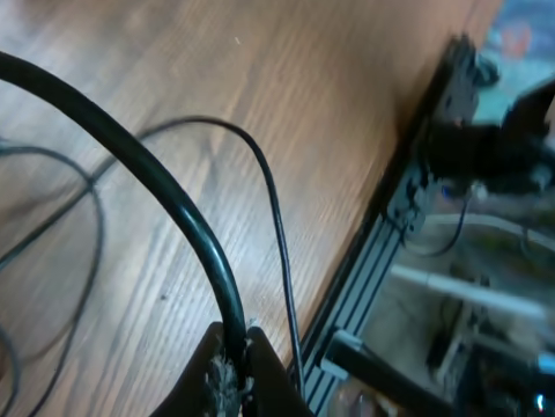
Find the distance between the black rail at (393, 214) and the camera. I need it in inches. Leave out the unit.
17
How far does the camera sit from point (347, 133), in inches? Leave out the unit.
16
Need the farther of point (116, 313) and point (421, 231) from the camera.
point (421, 231)
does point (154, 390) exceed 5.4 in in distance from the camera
Yes.
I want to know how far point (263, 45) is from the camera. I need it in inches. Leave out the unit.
13
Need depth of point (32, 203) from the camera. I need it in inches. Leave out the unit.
9
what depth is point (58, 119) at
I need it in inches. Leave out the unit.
9
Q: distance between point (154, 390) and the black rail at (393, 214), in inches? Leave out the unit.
12
